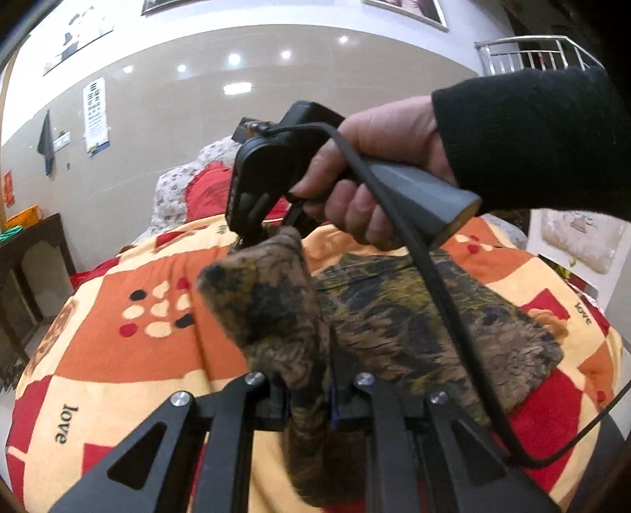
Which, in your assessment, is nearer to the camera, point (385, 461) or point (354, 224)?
point (385, 461)

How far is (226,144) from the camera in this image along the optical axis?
3.139ft

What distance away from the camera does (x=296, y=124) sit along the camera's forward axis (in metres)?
0.166

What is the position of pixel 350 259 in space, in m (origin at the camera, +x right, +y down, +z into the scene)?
(0.067, -0.014, 0.354)

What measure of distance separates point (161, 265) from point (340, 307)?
1.029 feet

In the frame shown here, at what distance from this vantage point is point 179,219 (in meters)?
0.939

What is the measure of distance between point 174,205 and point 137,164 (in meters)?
0.560

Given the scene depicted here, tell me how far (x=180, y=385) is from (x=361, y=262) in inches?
11.18

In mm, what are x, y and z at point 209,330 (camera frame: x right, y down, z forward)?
(-113, 73, 264)

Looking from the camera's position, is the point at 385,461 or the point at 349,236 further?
the point at 349,236

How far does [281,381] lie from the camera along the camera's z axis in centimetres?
7.9

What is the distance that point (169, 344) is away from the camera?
238 millimetres

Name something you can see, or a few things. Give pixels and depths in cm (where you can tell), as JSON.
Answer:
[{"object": "dark floral-patterned garment", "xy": [414, 327], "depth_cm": 23.6}, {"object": "black cable", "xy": [453, 315]}, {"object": "patchwork bedspread", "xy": [130, 347], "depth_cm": 22.5}]

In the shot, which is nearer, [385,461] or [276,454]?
[385,461]

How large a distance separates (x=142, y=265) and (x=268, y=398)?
424mm

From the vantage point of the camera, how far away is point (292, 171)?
0.187 m

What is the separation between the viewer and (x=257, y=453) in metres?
0.138

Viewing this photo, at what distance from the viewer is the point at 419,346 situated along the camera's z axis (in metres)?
0.210
